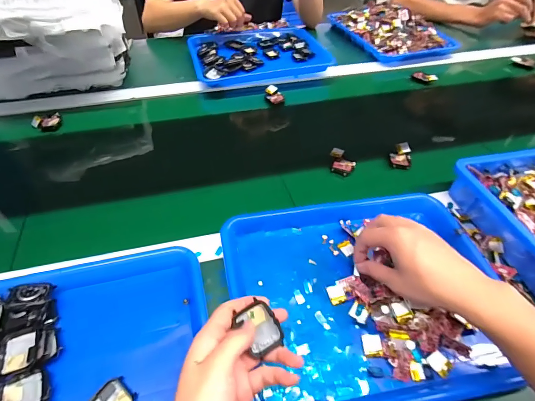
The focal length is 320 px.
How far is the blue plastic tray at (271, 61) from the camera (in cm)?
82.5
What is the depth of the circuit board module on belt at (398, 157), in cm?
57.5
